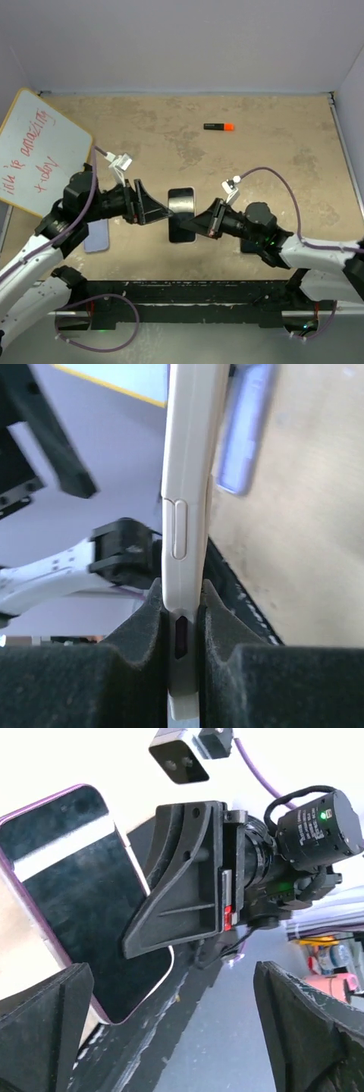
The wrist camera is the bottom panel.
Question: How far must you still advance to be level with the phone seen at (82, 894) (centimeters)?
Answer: 5.3

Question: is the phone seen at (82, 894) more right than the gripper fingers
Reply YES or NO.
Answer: NO

